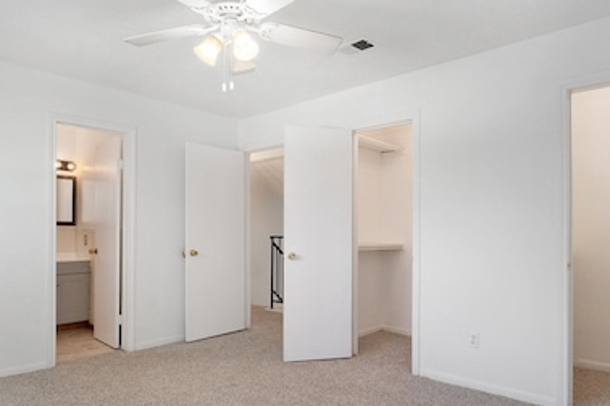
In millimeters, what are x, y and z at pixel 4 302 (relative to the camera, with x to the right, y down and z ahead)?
(-2374, 790, 3336)

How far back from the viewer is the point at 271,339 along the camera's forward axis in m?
4.54

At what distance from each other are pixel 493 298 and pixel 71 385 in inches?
124

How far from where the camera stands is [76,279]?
500 cm

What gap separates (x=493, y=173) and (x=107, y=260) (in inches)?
144

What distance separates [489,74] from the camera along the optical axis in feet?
10.6

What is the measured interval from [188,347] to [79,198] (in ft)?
8.36

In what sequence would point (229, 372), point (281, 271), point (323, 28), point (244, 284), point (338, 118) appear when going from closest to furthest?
point (323, 28) → point (229, 372) → point (338, 118) → point (244, 284) → point (281, 271)

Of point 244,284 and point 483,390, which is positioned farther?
point 244,284

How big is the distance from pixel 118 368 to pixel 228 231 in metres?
1.84

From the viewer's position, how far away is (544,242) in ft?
9.43

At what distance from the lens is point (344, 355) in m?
3.87

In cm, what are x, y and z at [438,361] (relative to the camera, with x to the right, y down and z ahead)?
(104, 125, 330)

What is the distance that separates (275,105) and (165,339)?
2661 millimetres

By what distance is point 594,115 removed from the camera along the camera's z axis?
147 inches

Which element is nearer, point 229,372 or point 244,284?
point 229,372

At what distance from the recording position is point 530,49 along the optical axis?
304cm

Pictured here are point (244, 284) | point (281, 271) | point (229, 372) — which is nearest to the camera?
point (229, 372)

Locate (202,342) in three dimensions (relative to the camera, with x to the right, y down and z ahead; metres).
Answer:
(-1.07, 1.46, 4.37)

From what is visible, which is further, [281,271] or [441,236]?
[281,271]

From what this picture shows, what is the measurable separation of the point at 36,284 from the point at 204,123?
2318 mm

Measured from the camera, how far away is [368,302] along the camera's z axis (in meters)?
4.86

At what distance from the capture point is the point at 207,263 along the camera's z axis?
4.61 metres
